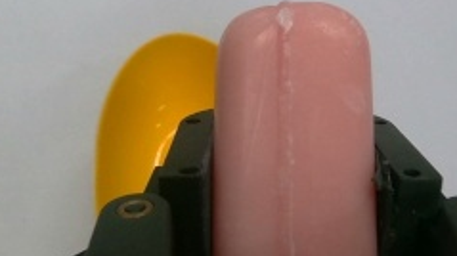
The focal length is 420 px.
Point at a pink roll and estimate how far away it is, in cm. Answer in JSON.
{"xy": [293, 140], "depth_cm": 7.6}
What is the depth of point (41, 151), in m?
0.203
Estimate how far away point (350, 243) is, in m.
0.075
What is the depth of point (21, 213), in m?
0.193
